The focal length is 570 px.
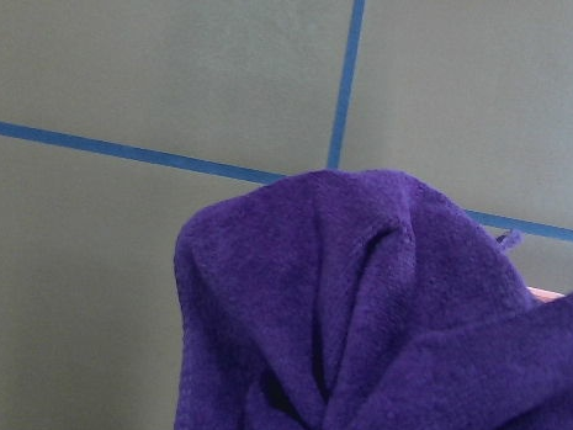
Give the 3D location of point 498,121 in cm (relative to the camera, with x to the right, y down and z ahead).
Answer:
(18.4, -8.1, 48.8)

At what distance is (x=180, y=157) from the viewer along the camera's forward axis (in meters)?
0.450

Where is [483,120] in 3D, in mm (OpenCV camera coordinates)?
(170, -82, 486)

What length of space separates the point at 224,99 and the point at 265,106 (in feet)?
0.108

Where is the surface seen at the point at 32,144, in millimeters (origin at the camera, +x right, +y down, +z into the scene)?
(-191, -53, 437)

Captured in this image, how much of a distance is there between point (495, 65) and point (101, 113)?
334mm

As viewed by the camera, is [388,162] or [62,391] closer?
[62,391]

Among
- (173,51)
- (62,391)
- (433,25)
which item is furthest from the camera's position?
(433,25)

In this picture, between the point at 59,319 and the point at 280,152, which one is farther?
the point at 280,152

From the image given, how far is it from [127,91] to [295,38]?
14.2 centimetres

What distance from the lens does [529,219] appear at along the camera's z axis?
1.576ft

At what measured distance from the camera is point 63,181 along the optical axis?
1.431 ft

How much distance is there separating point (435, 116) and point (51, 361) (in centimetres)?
35.8

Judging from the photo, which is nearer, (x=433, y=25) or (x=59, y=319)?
(x=59, y=319)

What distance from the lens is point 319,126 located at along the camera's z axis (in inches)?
18.40

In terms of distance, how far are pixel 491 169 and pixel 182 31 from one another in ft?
0.922

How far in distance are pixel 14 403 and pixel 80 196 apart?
15.5cm

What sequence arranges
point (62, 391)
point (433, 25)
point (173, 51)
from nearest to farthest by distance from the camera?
point (62, 391) < point (173, 51) < point (433, 25)

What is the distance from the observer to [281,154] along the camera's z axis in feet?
1.510

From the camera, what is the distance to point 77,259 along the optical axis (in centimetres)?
43.0

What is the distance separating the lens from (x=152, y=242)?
0.439 m

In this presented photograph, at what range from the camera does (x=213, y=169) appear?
45.2 centimetres

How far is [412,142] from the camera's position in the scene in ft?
1.561
